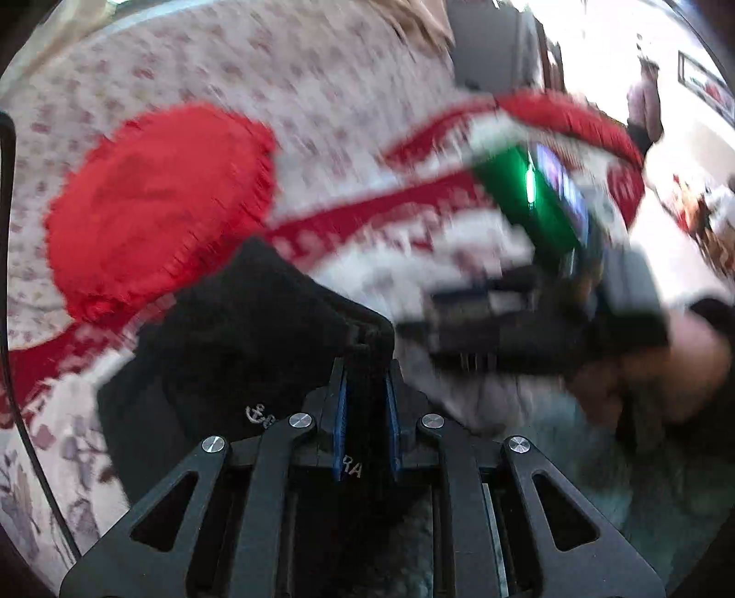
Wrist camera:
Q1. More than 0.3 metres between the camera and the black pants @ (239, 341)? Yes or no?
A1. No

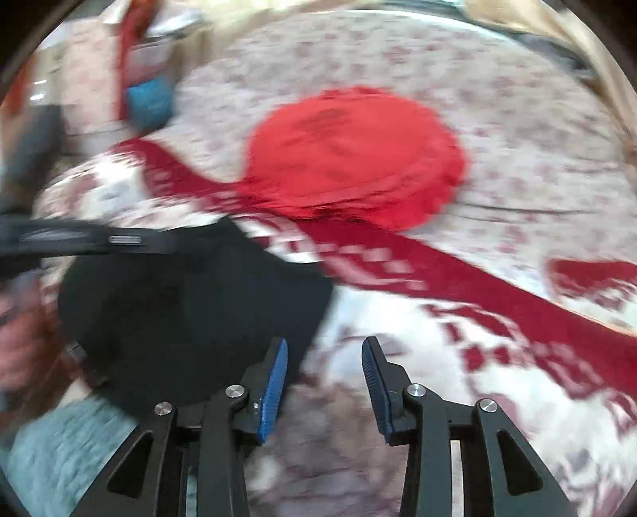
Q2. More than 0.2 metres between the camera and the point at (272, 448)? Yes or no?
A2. No

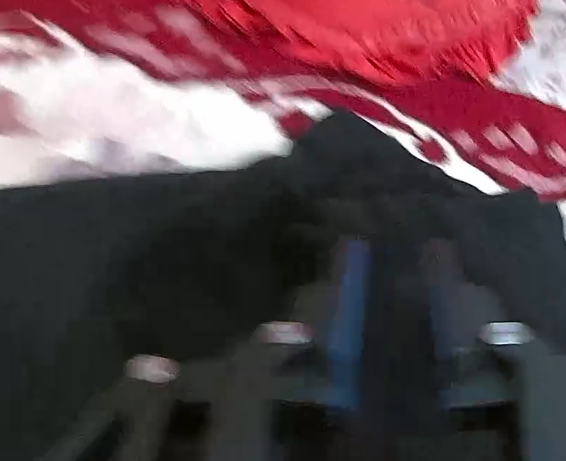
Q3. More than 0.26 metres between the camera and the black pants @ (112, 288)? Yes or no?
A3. No

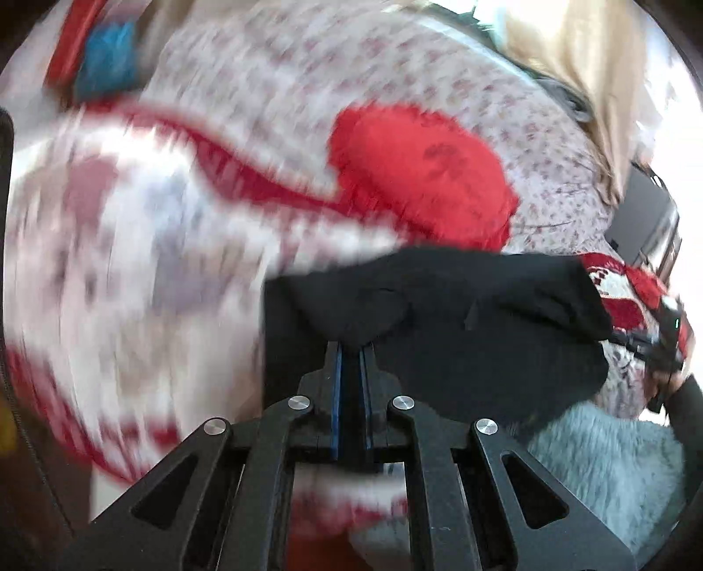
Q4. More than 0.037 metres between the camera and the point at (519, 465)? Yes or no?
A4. Yes

